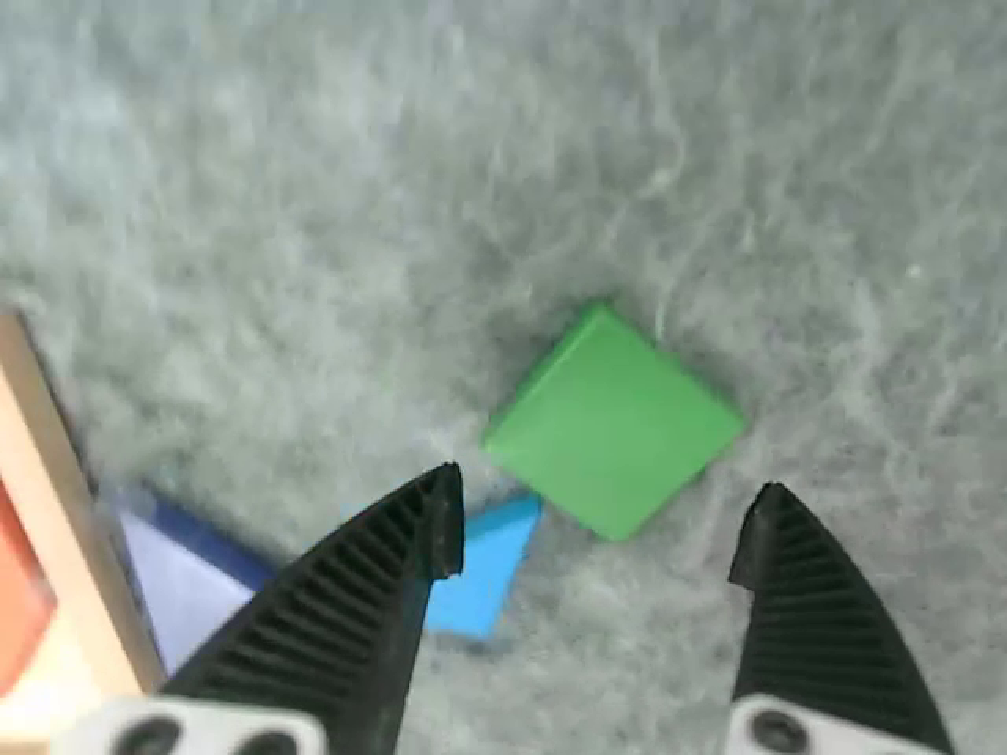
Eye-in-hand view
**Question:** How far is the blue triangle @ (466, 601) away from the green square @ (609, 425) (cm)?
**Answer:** Approx. 5.0 centimeters.

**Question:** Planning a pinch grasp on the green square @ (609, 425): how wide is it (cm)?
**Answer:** Approx. 3.7 centimeters.

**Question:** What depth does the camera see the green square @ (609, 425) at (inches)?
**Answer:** Approx. 5.2 inches.

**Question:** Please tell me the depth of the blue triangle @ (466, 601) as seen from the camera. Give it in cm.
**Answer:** Approx. 14.9 centimeters.

